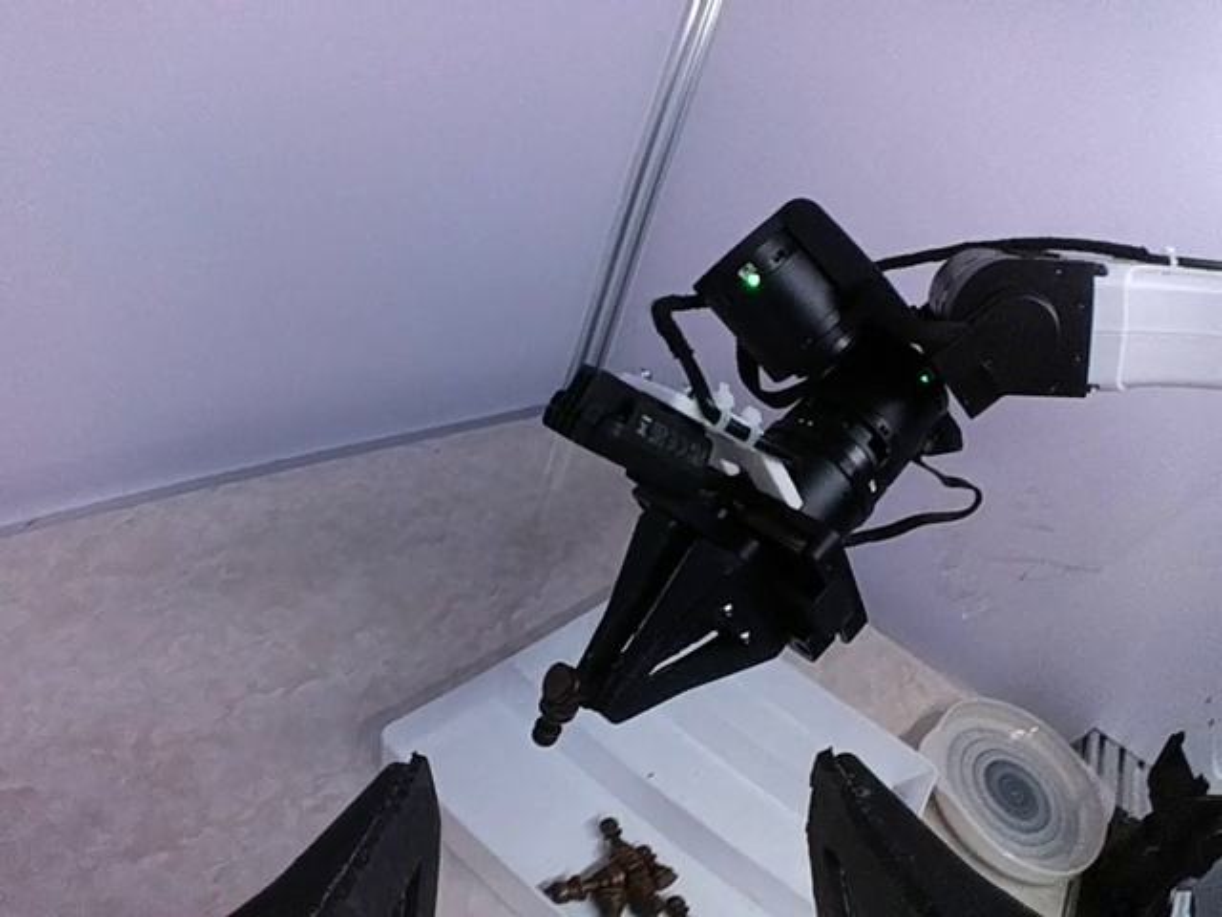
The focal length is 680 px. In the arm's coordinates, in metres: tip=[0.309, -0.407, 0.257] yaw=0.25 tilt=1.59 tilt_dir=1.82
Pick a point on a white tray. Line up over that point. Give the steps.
White tray: at (701, 778)
Where the gripper would land: below the image
Gap right in the image ≈ 0.133 m
Gap up in the image ≈ 0.210 m
Image right, in the arm's axes = (cos(yaw), sin(yaw)) = (cos(0.25), sin(0.25)) = (0.969, 0.247)
Image up, in the arm's axes = (-sin(yaw), cos(yaw)) = (-0.247, 0.969)
Move = gap right × image right + gap up × image up = 0.133 × (0.969, 0.247) + 0.210 × (-0.247, 0.969) = (0.077, 0.236) m
Goal = tip + move = (0.309, -0.407) + (0.077, 0.236) = (0.386, -0.171) m
Distance to move = √(0.077² + 0.236²) = 0.248 m
Lined up before the move (within 0.02 m)? 0.248 ≥ 0.02, so no
